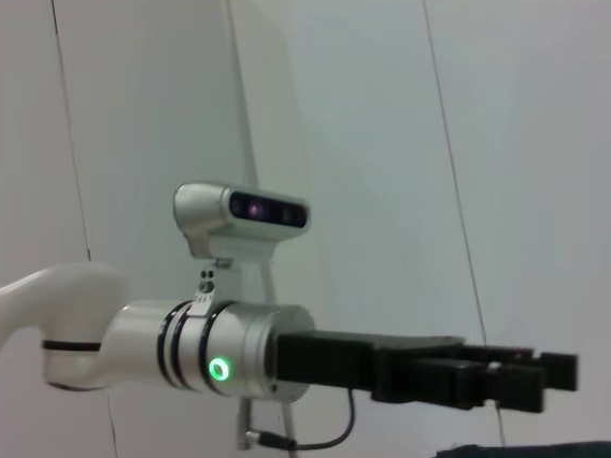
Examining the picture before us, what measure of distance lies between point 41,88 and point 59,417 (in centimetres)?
64.6

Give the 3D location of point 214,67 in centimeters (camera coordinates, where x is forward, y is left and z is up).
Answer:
(137.8, 19.1, 34.1)

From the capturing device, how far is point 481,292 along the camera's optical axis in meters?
0.706

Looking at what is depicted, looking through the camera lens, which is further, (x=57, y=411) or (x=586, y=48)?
(x=57, y=411)

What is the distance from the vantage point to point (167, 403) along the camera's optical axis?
1.350 metres

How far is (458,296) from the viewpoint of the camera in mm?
743

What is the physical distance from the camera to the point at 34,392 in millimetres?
1290

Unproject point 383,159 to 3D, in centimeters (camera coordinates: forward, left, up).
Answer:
(84.6, -10.2, 9.1)

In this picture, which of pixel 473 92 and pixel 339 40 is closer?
pixel 473 92

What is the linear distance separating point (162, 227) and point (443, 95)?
2.583ft

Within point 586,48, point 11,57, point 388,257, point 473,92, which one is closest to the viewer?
point 586,48

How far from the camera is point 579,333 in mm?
581

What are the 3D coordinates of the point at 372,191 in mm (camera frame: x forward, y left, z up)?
(886, -92, 51)

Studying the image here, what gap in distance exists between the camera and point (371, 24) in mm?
819

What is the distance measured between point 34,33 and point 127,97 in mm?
205

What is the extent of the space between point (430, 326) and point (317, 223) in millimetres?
325

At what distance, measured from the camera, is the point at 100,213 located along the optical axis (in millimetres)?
1315

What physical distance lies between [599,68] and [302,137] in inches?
23.86

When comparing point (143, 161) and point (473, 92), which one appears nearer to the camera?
point (473, 92)

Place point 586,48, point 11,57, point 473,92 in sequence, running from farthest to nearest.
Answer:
1. point 11,57
2. point 473,92
3. point 586,48

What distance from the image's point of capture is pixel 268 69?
1.182m

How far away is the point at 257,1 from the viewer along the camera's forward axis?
1.176 meters

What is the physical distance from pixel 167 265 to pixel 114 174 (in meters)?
0.210
